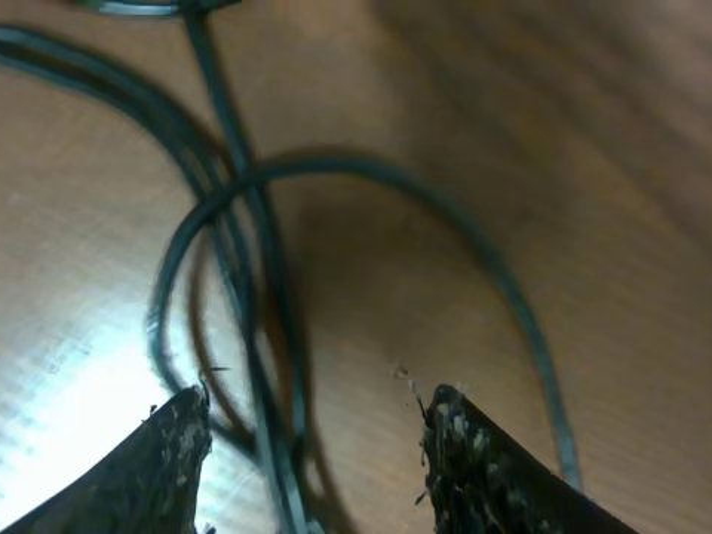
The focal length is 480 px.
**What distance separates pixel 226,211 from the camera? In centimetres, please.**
14.4 centimetres.

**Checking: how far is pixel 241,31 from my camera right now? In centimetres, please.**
14.2 centimetres.

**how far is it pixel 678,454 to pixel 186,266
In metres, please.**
0.177 metres.

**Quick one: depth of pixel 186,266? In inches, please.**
5.6 inches.

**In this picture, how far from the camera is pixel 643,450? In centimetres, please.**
17.3 centimetres.

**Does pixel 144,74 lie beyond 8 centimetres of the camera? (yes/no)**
Yes.

